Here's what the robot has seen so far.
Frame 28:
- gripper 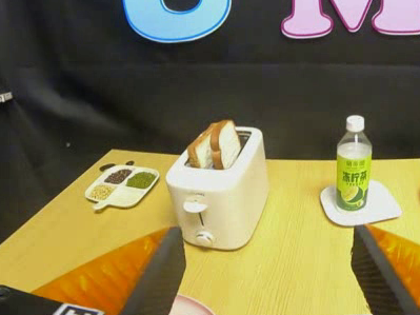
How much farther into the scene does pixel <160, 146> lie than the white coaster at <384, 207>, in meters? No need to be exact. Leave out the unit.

0.42

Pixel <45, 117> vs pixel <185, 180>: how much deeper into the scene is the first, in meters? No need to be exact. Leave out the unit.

0.53

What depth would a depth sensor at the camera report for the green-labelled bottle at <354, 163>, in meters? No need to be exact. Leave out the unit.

0.54

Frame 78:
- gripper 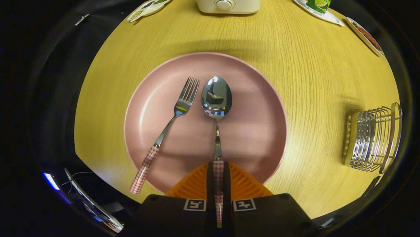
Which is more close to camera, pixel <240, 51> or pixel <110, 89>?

pixel <240, 51>

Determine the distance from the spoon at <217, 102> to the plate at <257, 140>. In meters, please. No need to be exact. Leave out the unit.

0.07

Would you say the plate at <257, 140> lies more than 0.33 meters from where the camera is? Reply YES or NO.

NO.

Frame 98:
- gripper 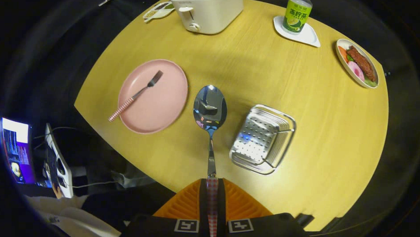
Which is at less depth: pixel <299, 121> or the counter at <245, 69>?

pixel <299, 121>

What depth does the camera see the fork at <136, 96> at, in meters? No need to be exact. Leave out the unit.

0.34

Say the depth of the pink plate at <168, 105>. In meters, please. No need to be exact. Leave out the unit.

0.33

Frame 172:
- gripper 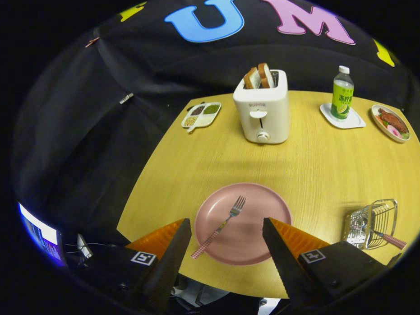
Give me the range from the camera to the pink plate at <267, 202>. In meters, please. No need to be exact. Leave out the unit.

0.28

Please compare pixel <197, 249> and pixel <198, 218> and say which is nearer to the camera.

pixel <197, 249>

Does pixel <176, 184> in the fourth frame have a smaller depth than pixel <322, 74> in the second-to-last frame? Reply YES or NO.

NO.

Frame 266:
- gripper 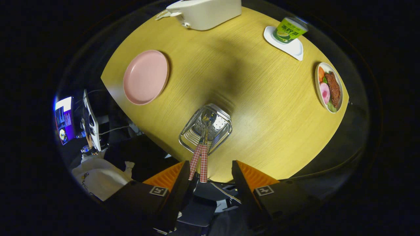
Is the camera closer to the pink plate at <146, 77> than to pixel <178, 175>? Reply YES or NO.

NO.

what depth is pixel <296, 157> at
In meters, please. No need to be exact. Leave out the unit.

0.27

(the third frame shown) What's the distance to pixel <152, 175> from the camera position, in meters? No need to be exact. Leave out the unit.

0.30

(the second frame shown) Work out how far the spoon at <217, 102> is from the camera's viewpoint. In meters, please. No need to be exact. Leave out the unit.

0.15

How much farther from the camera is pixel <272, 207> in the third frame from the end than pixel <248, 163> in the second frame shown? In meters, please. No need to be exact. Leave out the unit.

0.09

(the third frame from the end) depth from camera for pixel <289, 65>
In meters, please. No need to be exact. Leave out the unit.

0.29

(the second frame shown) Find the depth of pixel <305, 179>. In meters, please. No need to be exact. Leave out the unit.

0.13

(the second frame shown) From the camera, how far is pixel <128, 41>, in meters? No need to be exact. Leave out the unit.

0.23

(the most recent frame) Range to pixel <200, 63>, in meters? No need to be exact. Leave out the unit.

0.24

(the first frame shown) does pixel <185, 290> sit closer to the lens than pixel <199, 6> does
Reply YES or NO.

YES.

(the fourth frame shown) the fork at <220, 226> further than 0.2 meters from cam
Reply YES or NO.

YES.

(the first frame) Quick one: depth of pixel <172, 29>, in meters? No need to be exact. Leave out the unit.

0.80

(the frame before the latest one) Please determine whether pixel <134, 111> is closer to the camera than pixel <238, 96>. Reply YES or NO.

NO.

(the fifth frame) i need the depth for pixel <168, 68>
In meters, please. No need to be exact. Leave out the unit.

0.25

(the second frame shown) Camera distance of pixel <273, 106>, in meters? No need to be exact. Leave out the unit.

0.14

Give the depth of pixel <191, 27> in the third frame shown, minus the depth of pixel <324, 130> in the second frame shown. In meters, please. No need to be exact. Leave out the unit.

0.19

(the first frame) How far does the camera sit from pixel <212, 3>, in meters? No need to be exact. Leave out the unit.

0.73

